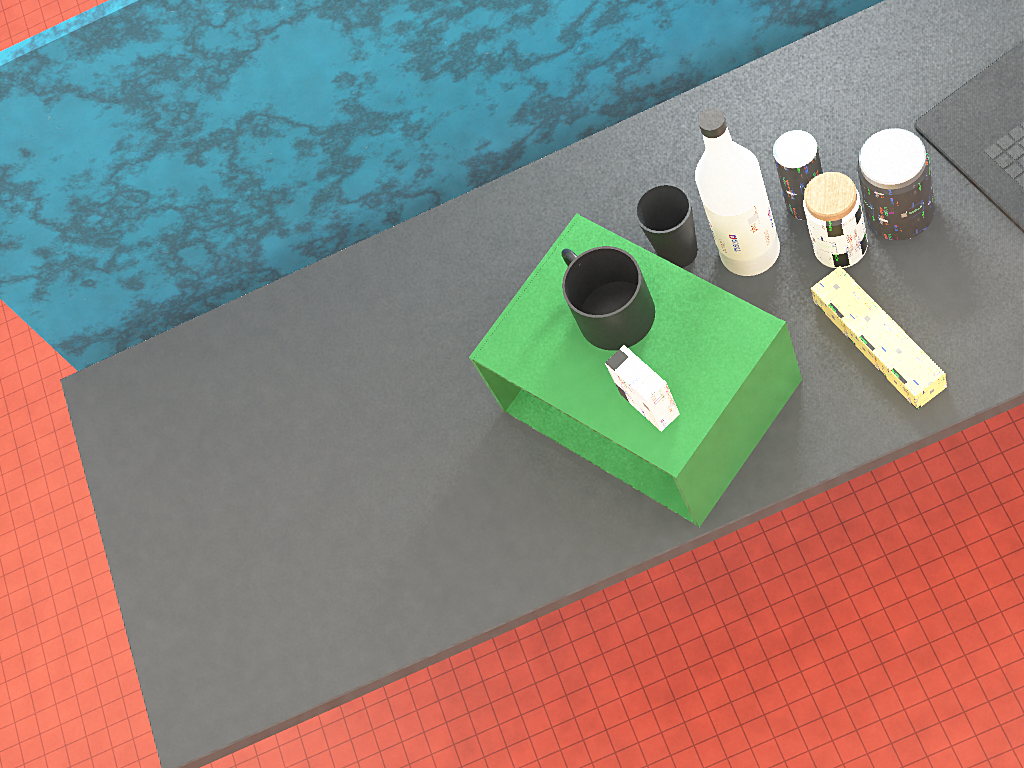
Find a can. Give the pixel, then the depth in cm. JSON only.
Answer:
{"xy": [796, 168], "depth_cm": 222.6}

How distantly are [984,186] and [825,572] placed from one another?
3.270ft

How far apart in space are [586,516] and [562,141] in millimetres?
615

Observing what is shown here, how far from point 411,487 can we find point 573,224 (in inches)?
15.25

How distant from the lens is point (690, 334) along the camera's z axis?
2137 mm

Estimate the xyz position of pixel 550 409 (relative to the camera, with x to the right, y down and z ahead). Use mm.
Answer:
(48, 32, 2311)

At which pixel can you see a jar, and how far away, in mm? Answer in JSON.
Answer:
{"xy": [896, 184], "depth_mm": 2177}

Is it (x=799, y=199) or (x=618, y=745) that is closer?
(x=799, y=199)

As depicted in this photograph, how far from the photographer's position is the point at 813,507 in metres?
3.160

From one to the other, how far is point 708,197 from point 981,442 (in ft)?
3.790

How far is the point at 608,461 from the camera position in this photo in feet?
7.417

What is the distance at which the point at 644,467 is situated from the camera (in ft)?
7.366

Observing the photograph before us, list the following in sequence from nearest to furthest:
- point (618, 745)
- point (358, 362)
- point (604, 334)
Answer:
point (604, 334)
point (358, 362)
point (618, 745)

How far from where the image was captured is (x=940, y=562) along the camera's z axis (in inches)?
120.59

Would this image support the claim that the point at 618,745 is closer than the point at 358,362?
No

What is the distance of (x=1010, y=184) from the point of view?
2274mm

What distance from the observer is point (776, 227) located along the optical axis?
7.698ft

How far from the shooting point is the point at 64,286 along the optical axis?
2.494 metres

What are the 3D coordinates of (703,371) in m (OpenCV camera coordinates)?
(0.218, -0.014, 2.113)
